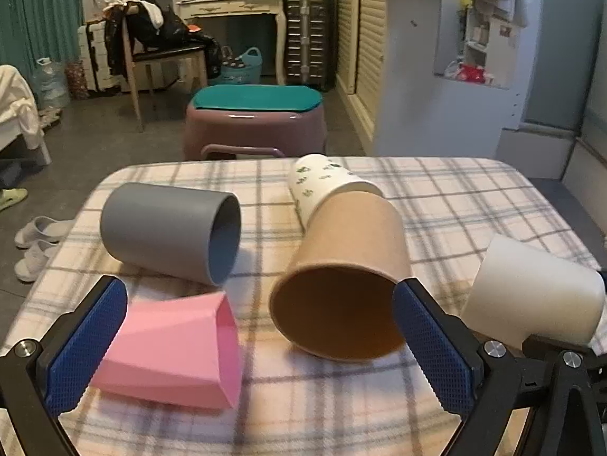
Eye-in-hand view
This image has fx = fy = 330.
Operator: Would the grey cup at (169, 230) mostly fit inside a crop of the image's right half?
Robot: no
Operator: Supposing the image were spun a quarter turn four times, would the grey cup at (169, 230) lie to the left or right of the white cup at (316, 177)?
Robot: left
